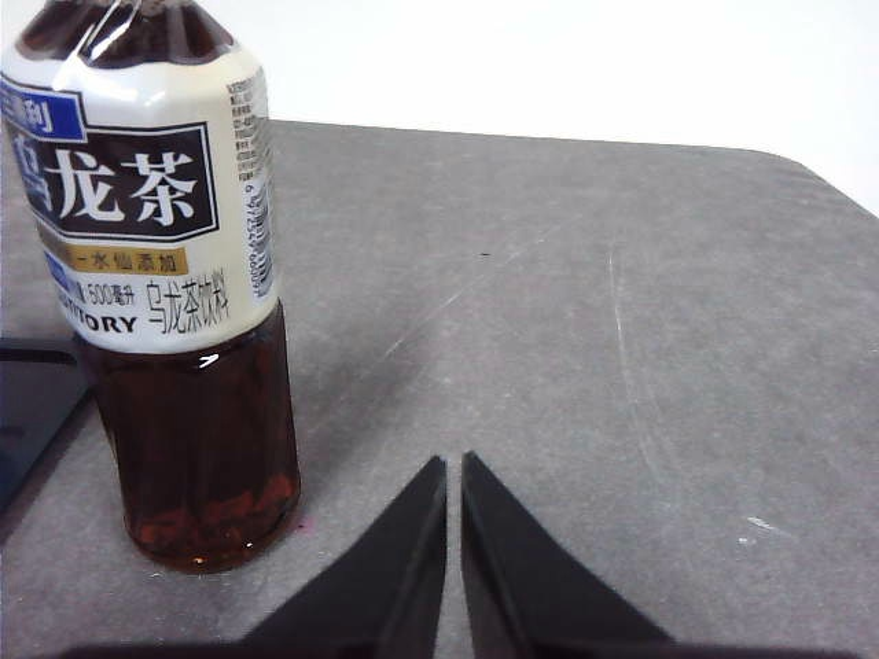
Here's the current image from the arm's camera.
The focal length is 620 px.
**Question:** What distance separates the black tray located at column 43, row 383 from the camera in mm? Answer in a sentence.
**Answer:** That's 294 mm.

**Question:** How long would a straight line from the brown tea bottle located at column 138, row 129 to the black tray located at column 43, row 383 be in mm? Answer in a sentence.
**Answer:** It's about 210 mm.

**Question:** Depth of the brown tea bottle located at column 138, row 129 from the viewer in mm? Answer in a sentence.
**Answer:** Its depth is about 139 mm.

